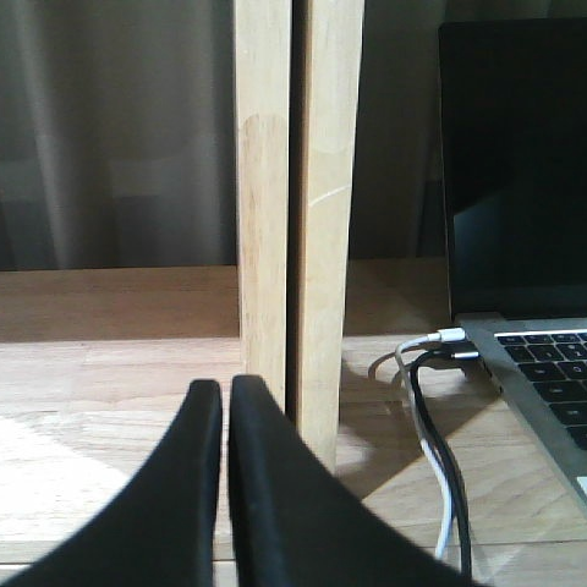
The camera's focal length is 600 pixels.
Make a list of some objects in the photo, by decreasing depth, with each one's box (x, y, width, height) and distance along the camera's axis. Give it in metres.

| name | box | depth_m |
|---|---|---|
| white cable | [395, 328, 71, 232] | 0.422 |
| thin black wire | [408, 350, 64, 227] | 0.308 |
| wooden post | [290, 0, 73, 468] | 0.201 |
| wooden post | [234, 0, 57, 406] | 0.198 |

